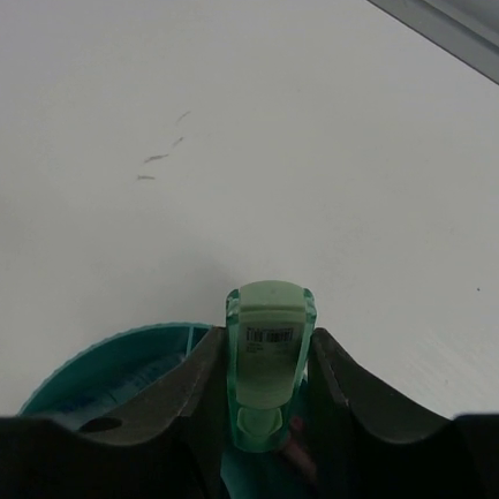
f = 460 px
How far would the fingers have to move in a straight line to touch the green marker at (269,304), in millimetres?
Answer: 23 mm.
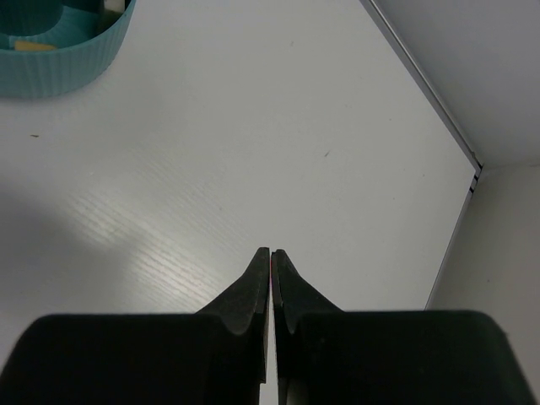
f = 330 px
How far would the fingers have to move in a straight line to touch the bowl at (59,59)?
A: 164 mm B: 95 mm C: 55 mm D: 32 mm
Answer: A
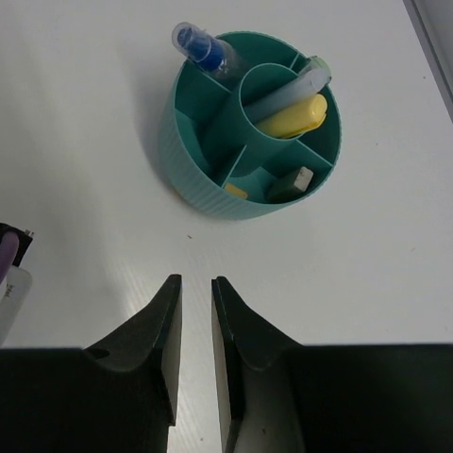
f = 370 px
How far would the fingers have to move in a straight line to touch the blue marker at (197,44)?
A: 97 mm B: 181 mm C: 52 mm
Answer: B
